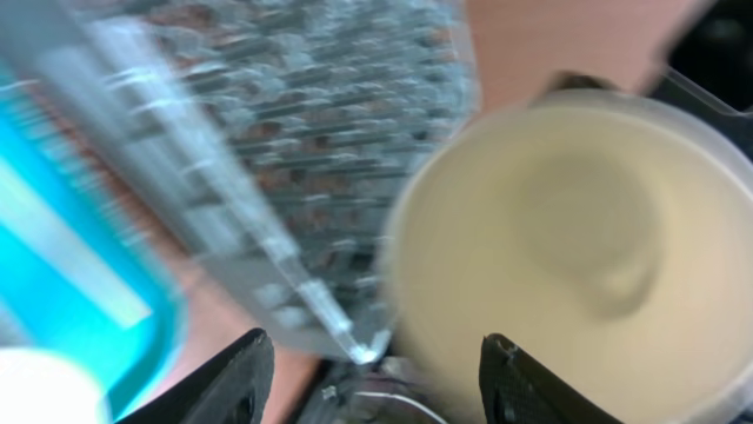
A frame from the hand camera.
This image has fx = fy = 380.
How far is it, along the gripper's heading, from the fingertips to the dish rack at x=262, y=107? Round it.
Still 29 centimetres.
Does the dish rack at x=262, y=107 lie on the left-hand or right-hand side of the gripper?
Left, no doubt.
